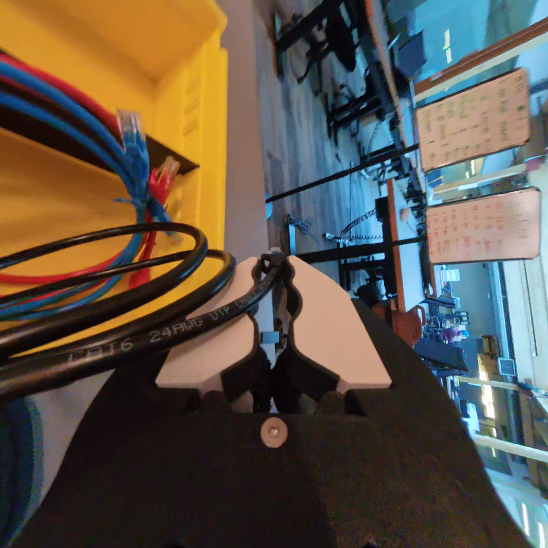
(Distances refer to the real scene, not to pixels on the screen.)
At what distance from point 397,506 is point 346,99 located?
13.953ft

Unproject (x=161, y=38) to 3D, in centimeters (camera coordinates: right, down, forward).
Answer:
(-10.8, -22.6, 22.1)

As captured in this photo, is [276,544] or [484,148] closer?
[276,544]

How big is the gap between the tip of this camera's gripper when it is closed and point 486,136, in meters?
1.177

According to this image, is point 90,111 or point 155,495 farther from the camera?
point 90,111

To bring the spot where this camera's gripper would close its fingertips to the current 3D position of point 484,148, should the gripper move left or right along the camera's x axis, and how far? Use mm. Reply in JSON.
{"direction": "right", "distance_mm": 793}

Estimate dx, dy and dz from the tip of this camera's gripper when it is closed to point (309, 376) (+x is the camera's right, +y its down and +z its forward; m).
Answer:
(0.011, 0.039, -0.075)

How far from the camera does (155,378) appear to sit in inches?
2.54

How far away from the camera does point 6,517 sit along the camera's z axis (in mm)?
138

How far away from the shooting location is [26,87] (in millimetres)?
110

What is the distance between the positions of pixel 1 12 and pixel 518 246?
4.184 feet

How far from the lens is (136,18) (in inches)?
8.10

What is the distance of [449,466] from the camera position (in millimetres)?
48

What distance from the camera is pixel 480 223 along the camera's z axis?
873mm

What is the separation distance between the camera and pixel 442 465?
0.158 ft

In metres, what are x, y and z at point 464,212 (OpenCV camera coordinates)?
(0.740, -0.238, 0.891)

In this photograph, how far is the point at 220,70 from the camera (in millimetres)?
205

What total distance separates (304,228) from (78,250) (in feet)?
6.122

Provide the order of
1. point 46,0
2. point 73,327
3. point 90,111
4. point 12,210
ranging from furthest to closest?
1. point 46,0
2. point 12,210
3. point 90,111
4. point 73,327

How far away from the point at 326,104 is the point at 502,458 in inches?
289.95

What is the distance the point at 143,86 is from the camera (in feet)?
0.816

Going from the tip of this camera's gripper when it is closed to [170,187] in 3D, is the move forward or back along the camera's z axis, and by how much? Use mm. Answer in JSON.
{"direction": "forward", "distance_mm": 34}

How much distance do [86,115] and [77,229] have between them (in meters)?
0.100

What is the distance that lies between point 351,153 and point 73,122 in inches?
151.76

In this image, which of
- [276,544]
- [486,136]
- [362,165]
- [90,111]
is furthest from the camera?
[362,165]

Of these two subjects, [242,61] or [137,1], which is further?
[242,61]

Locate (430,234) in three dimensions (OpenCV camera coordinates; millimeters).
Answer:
(656, -166, 965)
